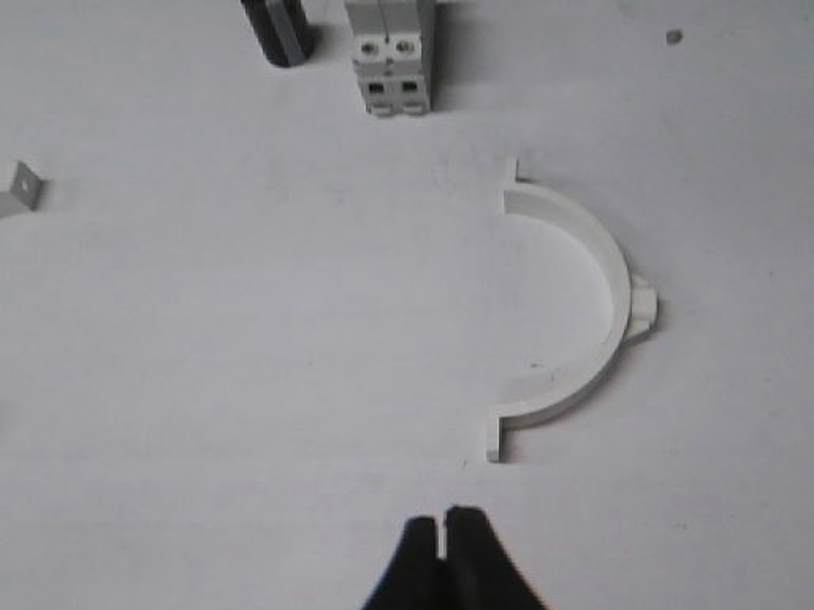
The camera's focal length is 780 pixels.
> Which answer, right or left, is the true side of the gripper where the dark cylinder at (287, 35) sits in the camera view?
Left.
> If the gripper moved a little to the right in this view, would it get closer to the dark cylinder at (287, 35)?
No.
